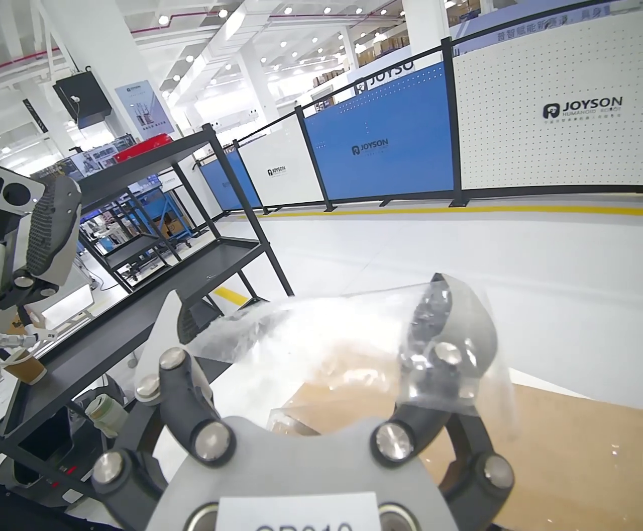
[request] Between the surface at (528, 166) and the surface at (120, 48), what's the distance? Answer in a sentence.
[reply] That's roughly 3.70 m.
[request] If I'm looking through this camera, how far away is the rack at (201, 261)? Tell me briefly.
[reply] Approximately 0.82 m.
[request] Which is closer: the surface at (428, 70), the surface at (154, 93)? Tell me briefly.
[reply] Going with the surface at (428, 70).
